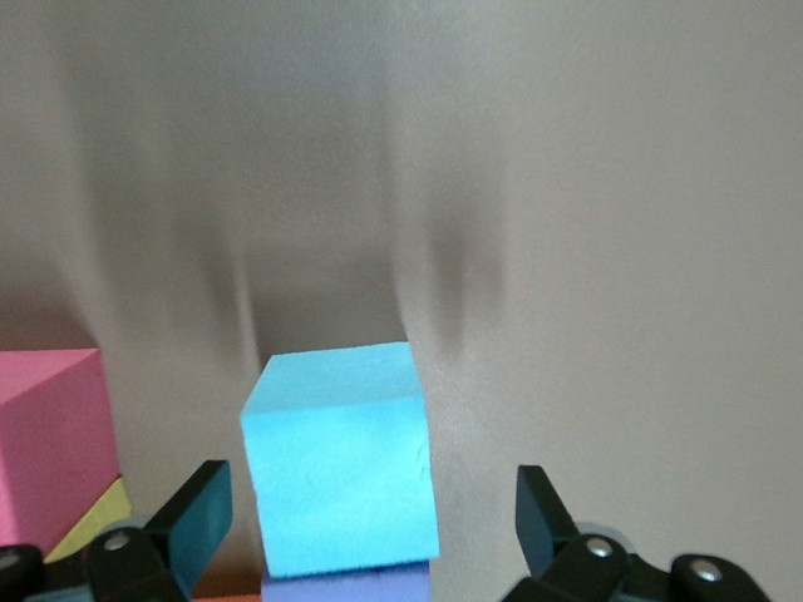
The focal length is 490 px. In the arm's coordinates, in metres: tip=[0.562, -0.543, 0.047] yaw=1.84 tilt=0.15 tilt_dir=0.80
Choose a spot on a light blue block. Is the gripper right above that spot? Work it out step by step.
Light blue block: at (339, 457)
Going straight down, the gripper lands at: (374, 490)
Error right in the picture ≈ -0.009 m
Error up in the picture ≈ 0.022 m
Picture right, in the arm's axes = (cos(yaw), sin(yaw)) = (cos(1.84), sin(1.84)) = (-0.266, 0.964)
Picture up, in the arm's axes = (-sin(yaw), cos(yaw)) = (-0.964, -0.266)
Move = error right × picture right + error up × picture up = -0.009 × (-0.266, 0.964) + 0.022 × (-0.964, -0.266) = (-0.019, -0.015) m
Goal = tip + move = (0.562, -0.543) + (-0.019, -0.015) = (0.543, -0.558) m
Length of the move = √((-0.019)² + (-0.015)²) = 0.024 m
Lined up (within 0.02 m)? 0.024 ≥ 0.02, so no
